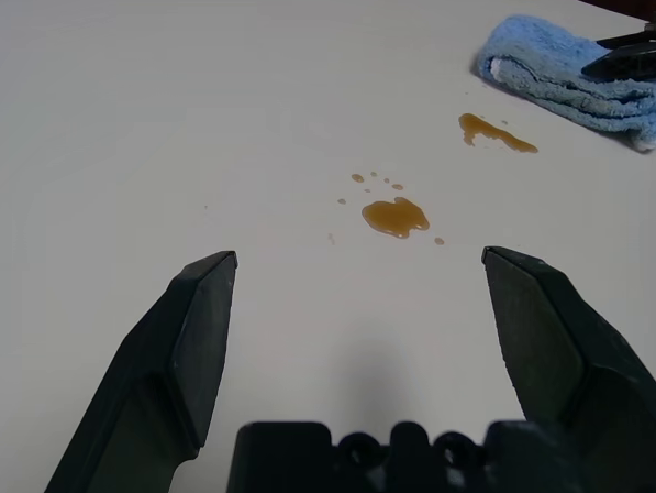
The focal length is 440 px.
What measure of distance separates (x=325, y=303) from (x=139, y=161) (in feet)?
0.460

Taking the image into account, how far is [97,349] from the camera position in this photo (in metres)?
0.174

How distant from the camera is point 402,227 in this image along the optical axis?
0.256 metres

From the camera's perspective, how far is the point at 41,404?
0.516ft

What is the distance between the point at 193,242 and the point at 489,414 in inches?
6.30

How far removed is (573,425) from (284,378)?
0.398ft

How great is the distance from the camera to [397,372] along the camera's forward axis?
192mm

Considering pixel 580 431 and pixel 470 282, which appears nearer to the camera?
pixel 580 431

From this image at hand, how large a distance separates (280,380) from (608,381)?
0.131m

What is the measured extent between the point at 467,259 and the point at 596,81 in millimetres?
240

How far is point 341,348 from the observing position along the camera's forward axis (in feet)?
0.641

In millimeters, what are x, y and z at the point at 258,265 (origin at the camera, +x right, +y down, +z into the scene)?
(-34, 9, 218)

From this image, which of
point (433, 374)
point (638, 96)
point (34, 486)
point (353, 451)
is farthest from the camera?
point (638, 96)

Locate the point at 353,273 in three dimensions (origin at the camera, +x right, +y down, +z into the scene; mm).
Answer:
(13, 14, 225)

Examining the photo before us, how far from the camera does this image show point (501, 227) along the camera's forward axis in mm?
272

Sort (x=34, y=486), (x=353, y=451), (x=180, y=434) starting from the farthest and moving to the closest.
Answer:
1. (x=34, y=486)
2. (x=180, y=434)
3. (x=353, y=451)

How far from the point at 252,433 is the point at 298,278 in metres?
0.156

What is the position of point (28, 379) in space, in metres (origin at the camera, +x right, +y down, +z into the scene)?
(-0.113, 0.050, 0.162)

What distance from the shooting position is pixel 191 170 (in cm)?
25.6

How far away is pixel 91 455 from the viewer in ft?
0.214

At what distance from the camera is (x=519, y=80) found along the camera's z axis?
397 mm

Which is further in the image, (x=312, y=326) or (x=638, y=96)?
(x=638, y=96)
